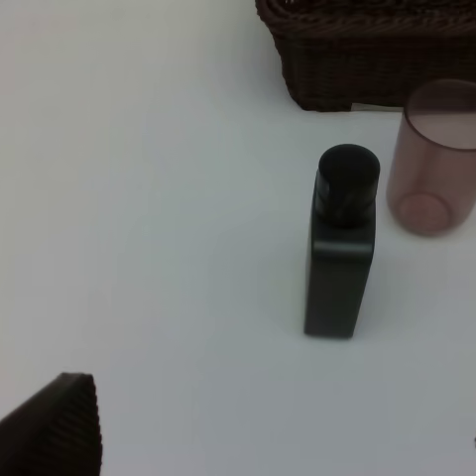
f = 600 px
Would the gripper have to move left or right to meet the dark pump bottle? -> right
Is the dark brown basket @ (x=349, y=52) on the gripper's line, within 30 millimeters? Answer yes or no. -> no
Should the TCP slide left or right to align with the mauve cup? -> right
please estimate depth for the dark brown basket -> 445 millimeters
Forward distance along the gripper's pointing direction, fingertips to the dark pump bottle? -> 185 millimeters
Suppose you drive the end effector forward by 400 millimeters. Would you still come up short of the mauve cup? Answer yes or no. -> no
